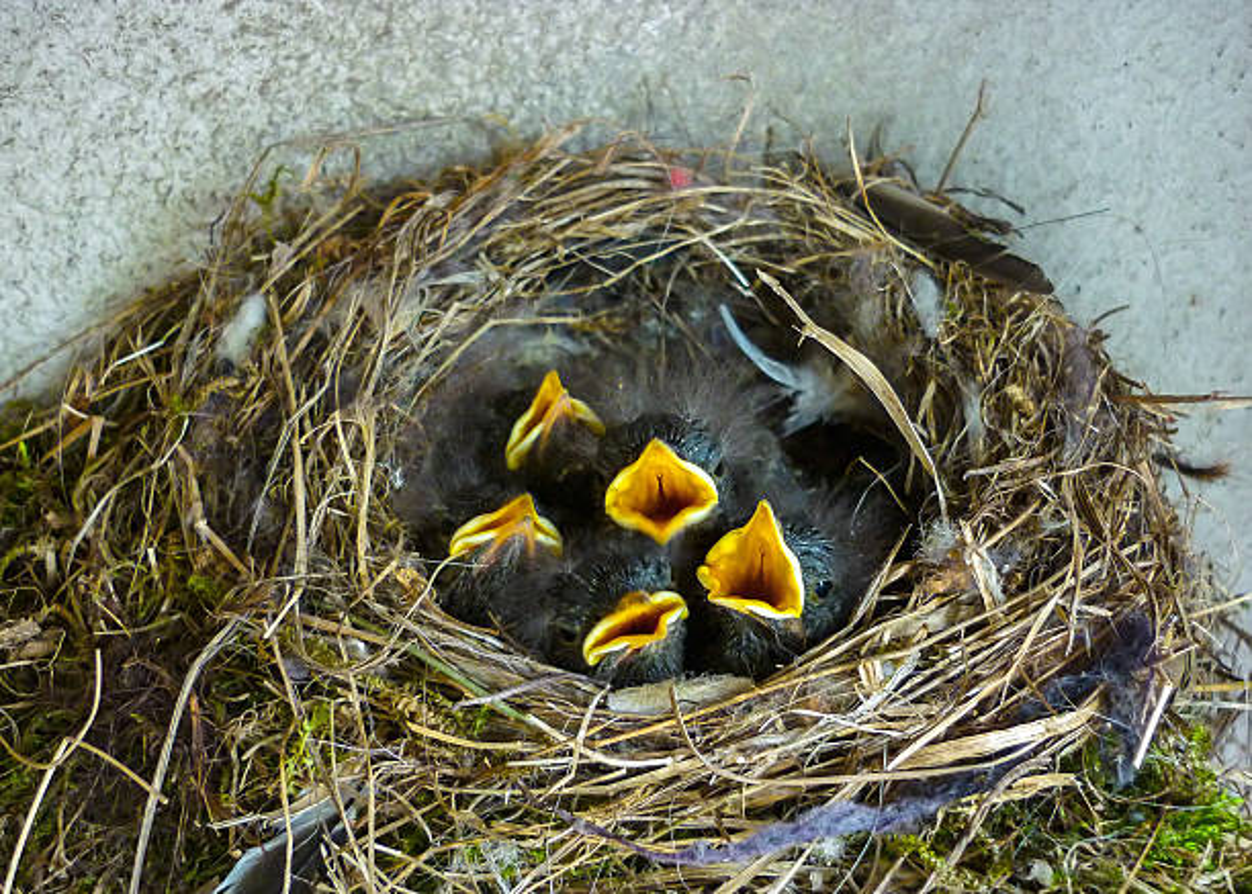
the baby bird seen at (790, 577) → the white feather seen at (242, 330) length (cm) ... 9.2
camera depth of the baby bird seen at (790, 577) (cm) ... 24.8
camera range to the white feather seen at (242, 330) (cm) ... 26.9
